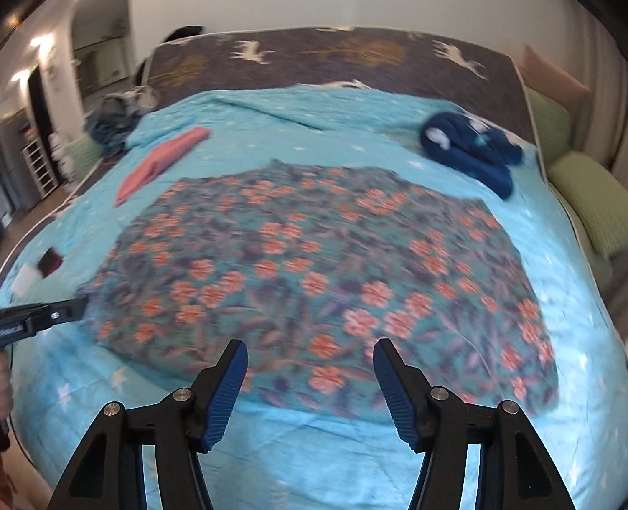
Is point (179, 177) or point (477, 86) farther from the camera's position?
point (477, 86)

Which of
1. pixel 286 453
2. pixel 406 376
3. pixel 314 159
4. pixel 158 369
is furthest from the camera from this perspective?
pixel 314 159

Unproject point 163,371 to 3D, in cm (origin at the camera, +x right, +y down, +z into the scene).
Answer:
(-10.3, 7.7, 14.1)

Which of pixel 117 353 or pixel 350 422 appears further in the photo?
pixel 117 353

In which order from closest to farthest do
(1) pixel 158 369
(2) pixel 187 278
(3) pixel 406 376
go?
1. (3) pixel 406 376
2. (1) pixel 158 369
3. (2) pixel 187 278

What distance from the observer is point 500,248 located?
219mm

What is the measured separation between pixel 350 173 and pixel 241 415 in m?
0.318

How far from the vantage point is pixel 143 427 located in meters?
0.052

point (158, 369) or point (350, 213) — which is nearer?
point (158, 369)

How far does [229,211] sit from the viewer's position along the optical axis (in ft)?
0.911

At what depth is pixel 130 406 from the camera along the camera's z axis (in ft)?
0.409

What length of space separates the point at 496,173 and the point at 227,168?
479 mm

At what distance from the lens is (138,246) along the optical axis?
0.223m

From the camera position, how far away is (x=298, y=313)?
177 millimetres

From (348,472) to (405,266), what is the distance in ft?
0.528

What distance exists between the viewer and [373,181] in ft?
1.071

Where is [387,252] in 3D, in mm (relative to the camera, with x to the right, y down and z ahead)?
(64, -2, 217)

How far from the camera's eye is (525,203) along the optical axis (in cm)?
42.0

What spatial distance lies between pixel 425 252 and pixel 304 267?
0.108 meters

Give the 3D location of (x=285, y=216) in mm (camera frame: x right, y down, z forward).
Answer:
(-30, -40, 267)

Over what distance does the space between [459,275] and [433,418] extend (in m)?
0.164

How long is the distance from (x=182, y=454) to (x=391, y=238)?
0.225m

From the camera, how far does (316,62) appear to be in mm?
878
